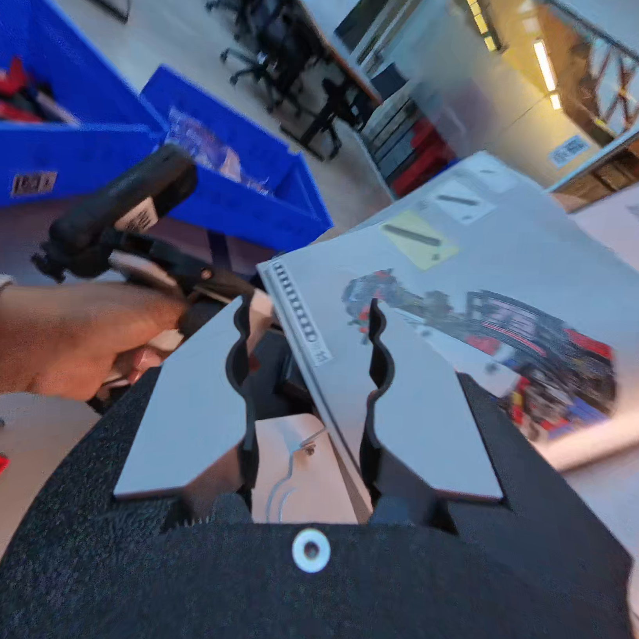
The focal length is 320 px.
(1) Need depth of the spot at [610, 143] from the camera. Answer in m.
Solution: Approx. 2.980 metres.
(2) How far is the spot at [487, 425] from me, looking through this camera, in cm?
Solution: Approx. 7.5 centimetres.
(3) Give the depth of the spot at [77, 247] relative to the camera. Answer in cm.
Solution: Approx. 20.3 centimetres.
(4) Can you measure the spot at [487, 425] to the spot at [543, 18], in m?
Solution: Approx. 5.613 metres.
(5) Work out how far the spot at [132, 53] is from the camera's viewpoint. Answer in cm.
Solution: Approx. 199.6 centimetres.
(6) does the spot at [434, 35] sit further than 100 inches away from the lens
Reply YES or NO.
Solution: YES.
